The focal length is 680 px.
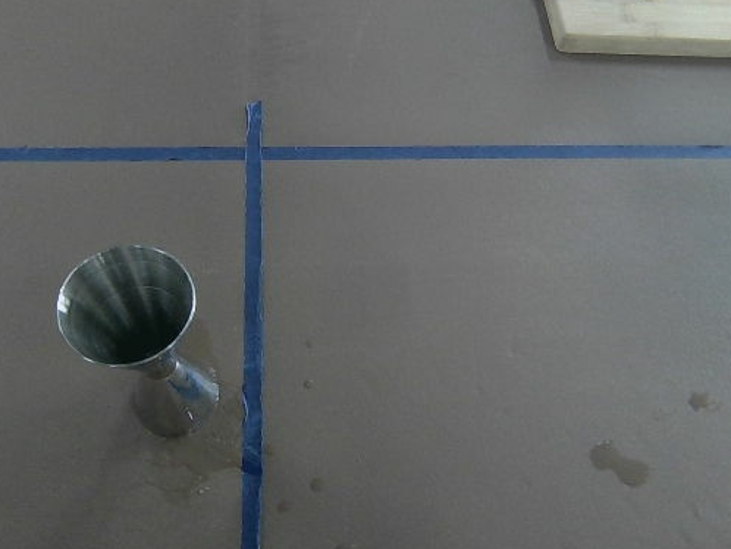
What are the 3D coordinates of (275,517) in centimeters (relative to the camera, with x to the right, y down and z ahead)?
(-4.3, 11.6, 32.8)

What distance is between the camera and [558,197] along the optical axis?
1.398 feet

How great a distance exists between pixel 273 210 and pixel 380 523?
185 millimetres

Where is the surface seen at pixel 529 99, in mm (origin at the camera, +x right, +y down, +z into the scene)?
(111, -119, 461)

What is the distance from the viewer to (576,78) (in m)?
0.47

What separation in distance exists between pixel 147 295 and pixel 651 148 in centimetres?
34.0

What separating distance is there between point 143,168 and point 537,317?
24.9 cm

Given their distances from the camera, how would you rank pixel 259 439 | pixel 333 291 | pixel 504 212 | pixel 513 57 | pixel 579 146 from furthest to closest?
pixel 513 57, pixel 579 146, pixel 504 212, pixel 333 291, pixel 259 439

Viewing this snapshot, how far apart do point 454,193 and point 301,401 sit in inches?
6.30

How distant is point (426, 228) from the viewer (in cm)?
40.8

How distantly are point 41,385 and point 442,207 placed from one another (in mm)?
241

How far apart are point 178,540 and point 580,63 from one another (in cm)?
39.7

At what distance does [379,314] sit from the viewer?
0.38 meters

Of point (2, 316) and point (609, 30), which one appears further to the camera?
point (609, 30)

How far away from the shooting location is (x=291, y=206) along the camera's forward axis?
407 mm

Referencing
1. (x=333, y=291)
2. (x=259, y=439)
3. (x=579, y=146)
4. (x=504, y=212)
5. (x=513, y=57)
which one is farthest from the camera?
(x=513, y=57)

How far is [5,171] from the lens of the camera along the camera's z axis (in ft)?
1.32

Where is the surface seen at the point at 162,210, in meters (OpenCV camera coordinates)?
(-0.118, -0.037, 0.399)

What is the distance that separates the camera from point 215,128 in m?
0.43

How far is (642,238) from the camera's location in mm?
417

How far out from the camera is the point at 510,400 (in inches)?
14.32

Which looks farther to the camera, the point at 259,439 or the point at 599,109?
the point at 599,109

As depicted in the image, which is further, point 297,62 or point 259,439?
point 297,62
